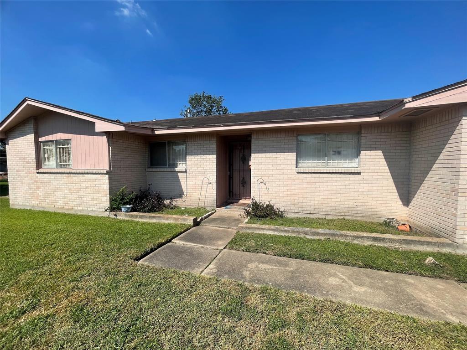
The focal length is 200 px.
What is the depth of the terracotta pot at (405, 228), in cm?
477.7
